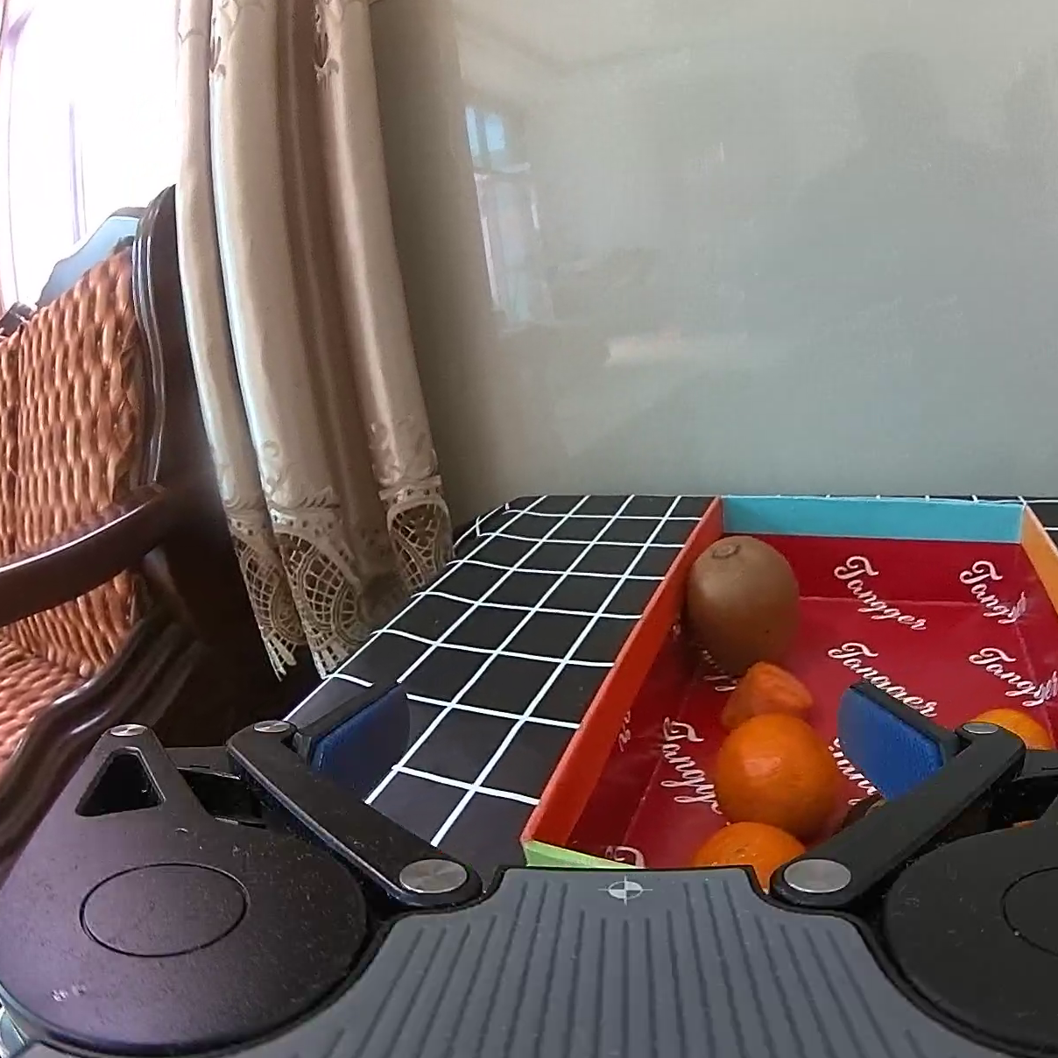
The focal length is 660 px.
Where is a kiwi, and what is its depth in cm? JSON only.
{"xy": [740, 595], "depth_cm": 25.6}
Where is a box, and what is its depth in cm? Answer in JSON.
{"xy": [955, 606], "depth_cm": 31.3}
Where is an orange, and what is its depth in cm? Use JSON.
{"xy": [774, 772], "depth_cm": 18.1}
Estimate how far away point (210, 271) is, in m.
0.440
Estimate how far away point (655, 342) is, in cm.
52.9
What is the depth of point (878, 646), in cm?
29.1
